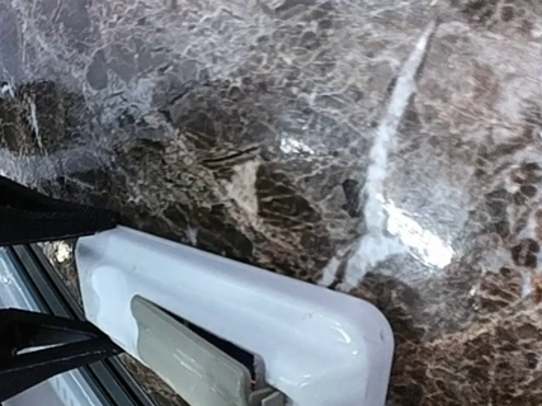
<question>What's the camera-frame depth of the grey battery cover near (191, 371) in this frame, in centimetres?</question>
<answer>10.6 centimetres</answer>
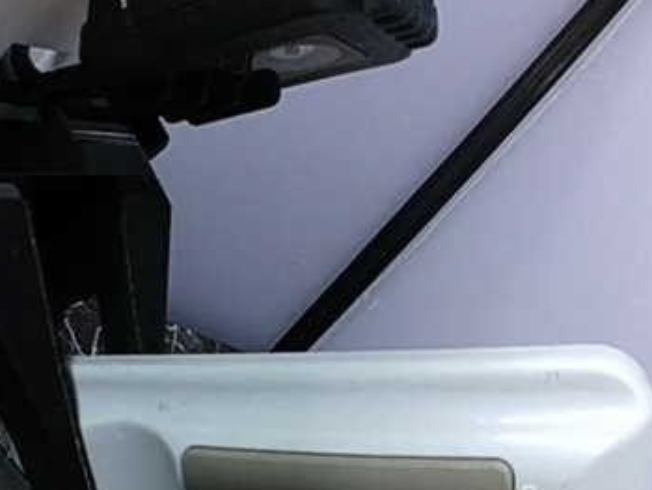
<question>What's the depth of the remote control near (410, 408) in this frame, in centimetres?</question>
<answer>9.3 centimetres</answer>
